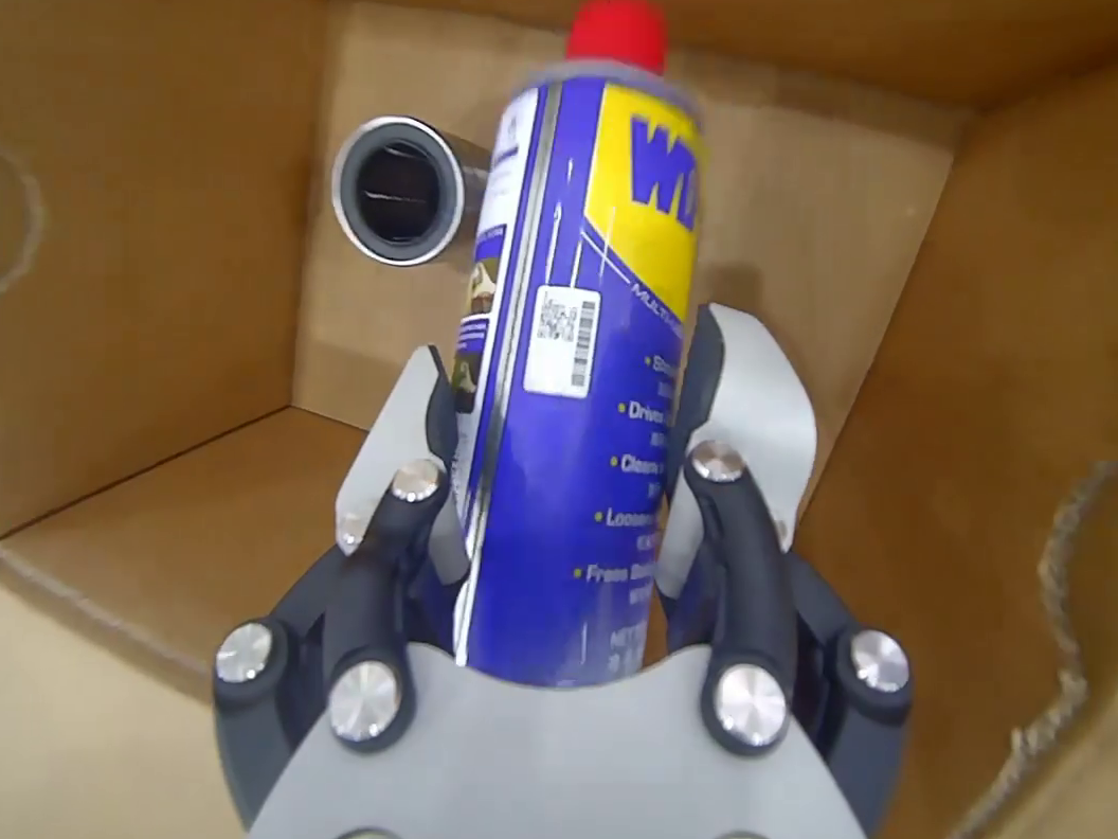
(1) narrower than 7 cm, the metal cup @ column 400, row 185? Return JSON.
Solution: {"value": true}
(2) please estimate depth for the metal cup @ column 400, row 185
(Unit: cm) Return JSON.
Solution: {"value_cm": 18.7}
